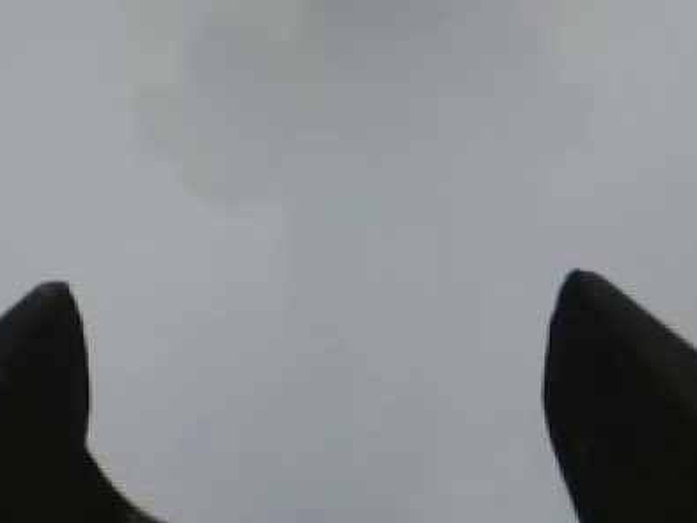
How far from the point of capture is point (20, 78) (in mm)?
281

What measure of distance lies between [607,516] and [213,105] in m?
0.207

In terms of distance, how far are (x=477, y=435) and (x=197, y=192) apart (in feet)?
0.397

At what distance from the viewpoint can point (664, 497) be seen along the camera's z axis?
9.2 centimetres

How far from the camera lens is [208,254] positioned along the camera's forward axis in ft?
0.939

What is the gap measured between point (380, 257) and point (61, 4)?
135mm

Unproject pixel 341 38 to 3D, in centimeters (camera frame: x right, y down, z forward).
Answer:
(-0.2, -7.4, 28.2)

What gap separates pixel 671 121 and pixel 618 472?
0.210 m

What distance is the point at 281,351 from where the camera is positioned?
28.9 cm

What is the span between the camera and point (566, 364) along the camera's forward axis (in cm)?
11.5

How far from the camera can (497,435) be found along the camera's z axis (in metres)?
0.293

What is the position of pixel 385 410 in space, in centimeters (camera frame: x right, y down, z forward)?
(1.2, 4.8, 29.2)

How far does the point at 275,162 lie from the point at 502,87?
7.9 cm

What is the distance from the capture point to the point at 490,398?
292 mm

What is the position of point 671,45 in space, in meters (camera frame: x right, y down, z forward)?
(0.106, -0.071, 0.284)

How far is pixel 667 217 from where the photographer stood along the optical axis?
0.288m

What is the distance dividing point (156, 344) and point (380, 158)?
3.75 inches

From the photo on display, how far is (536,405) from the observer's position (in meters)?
0.292
